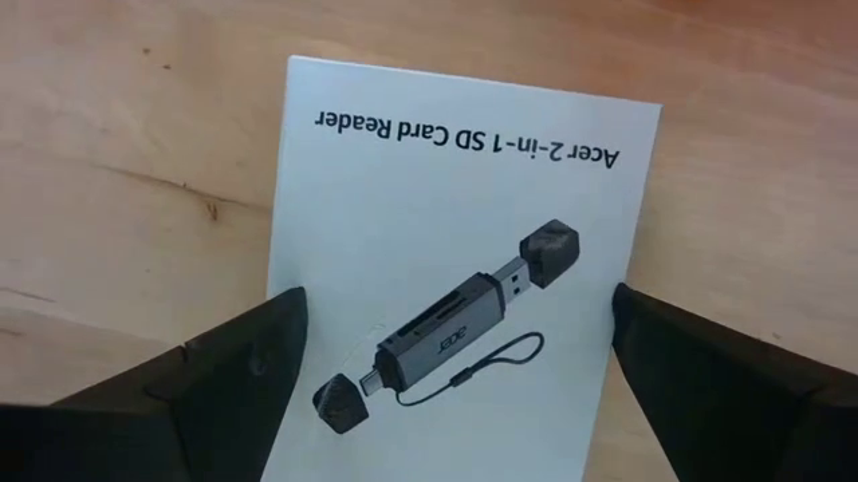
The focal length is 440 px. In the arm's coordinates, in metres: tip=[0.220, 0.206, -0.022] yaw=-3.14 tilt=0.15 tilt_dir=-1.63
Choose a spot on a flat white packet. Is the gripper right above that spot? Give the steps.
Flat white packet: pixel (456, 255)
Spot straight below the gripper: (469, 315)
Gap right in the picture ≈ -0.004 m
Gap up in the picture ≈ 0.016 m
Picture right, in the arm's axes = (cos(yaw), sin(yaw)) = (cos(-3.14), sin(-3.14)) = (-1.000, -0.002)
Picture up, in the arm's axes = (-sin(yaw), cos(yaw)) = (0.002, -1.000)
Move = gap right × picture right + gap up × picture up = -0.004 × (-1.000, -0.002) + 0.016 × (0.002, -1.000) = (0.004, -0.016) m
New position = tip + move = (0.220, 0.206) + (0.004, -0.016) = (0.224, 0.190) m
Distance to move = √(0.004² + (-0.016)²) = 0.016 m
Lined up (within 0.02 m)? 0.016 < 0.02, so yes
